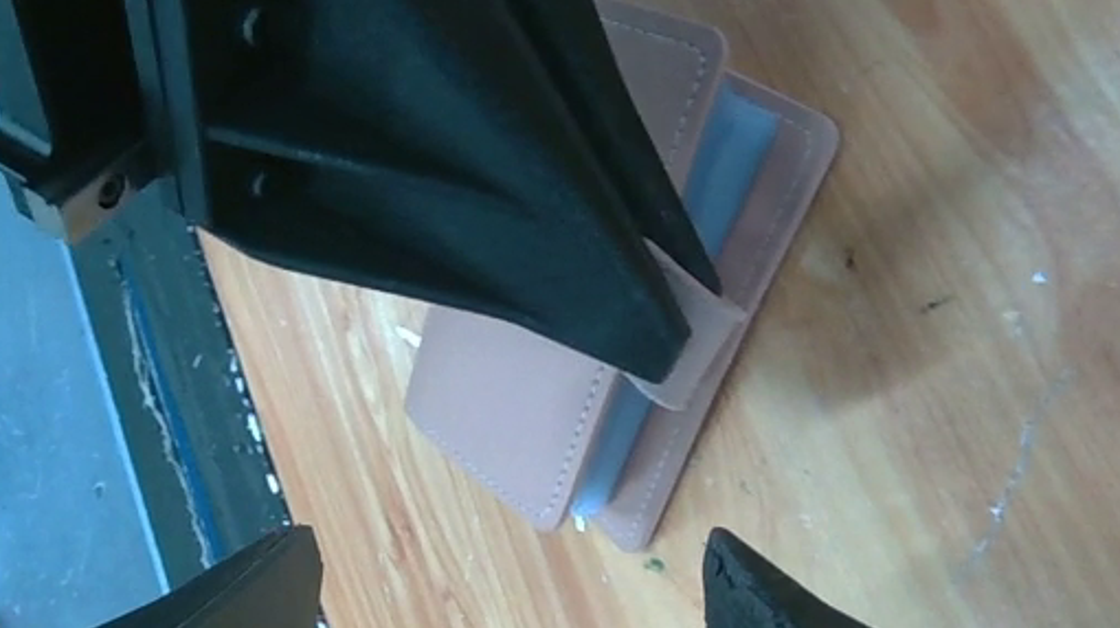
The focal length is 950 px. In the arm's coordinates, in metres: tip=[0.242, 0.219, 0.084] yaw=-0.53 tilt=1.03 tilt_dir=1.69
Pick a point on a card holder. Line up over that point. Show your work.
Card holder: at (510, 398)
Spot straight below the gripper: (748, 491)
Gap right in the picture ≈ -0.050 m
Gap up in the picture ≈ 0.018 m
Picture right, in the arm's axes = (cos(yaw), sin(yaw)) = (cos(-0.53), sin(-0.53)) = (0.863, -0.506)
Picture up, in the arm's axes = (-sin(yaw), cos(yaw)) = (0.506, 0.863)
Move = gap right × picture right + gap up × picture up = -0.050 × (0.863, -0.506) + 0.018 × (0.506, 0.863) = (-0.034, 0.041) m
Goal = tip + move = (0.242, 0.219) + (-0.034, 0.041) = (0.208, 0.260) m
Length of the move = √((-0.034)² + 0.041²) = 0.053 m
Already lined up (within 0.02 m)? 0.053 ≥ 0.02, so no
